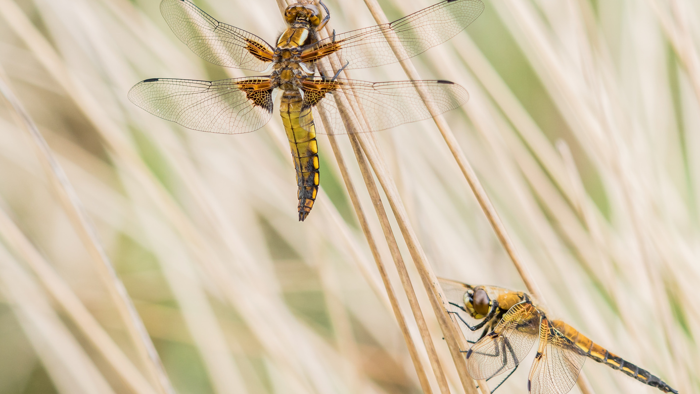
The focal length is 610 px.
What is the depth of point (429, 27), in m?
0.120
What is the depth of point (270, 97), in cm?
12.9
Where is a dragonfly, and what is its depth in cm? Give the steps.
Position in the image: (305, 77)
Opposite edges: (128, 93), (459, 85)
Size in pixels = sqrt((459 - 128)^2 + (93 - 85)^2) = 331 px
Real size: about 6.7 cm
Depth = focal length * real size / size in pixels = 610 * 6.7 / 331 = 12.3 cm
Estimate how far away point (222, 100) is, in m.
0.132
